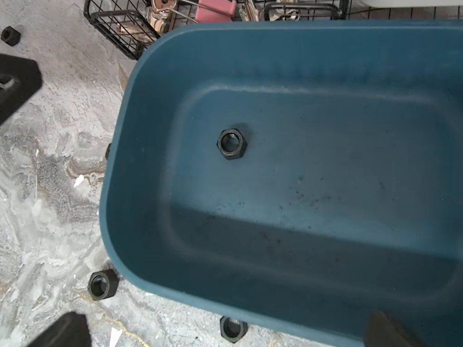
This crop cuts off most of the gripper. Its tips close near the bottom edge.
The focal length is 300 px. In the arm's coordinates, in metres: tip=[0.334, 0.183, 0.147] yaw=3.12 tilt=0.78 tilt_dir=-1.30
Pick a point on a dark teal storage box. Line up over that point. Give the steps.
Dark teal storage box: at (396, 198)
Going straight down, the gripper lands at: (283, 283)
Gap right in the picture ≈ 0.081 m
Gap up in the picture ≈ 0.054 m
Picture right, in the arm's axes = (cos(yaw), sin(yaw)) = (cos(3.12), sin(3.12)) = (-1.000, 0.022)
Picture up, in the arm's axes = (-sin(yaw), cos(yaw)) = (-0.022, -1.000)
Move = gap right * picture right + gap up * picture up = 0.081 * (-1.000, 0.022) + 0.054 * (-0.022, -1.000) = (-0.082, -0.052) m
New position = tip + move = (0.334, 0.183) + (-0.082, -0.052) = (0.252, 0.131) m
Length of the move = sqrt((-0.082)^2 + (-0.052)^2) = 0.097 m
Lined up before the move (within 0.02 m)? 0.097 >= 0.02, so no
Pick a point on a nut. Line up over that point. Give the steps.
Nut: at (230, 143)
Going straight down, the gripper lands at: (283, 283)
Gap right in the picture ≈ -0.039 m
Gap up in the picture ≈ 0.100 m
Picture right, in the arm's axes = (cos(yaw), sin(yaw)) = (cos(3.12), sin(3.12)) = (-1.000, 0.022)
Picture up, in the arm's axes = (-sin(yaw), cos(yaw)) = (-0.022, -1.000)
Move = gap right * picture right + gap up * picture up = -0.039 * (-1.000, 0.022) + 0.100 * (-0.022, -1.000) = (0.037, -0.101) m
New position = tip + move = (0.334, 0.183) + (0.037, -0.101) = (0.371, 0.082) m
Length of the move = sqrt(0.037^2 + (-0.101)^2) = 0.108 m
Lined up before the move (within 0.02 m)? 0.108 >= 0.02, so no
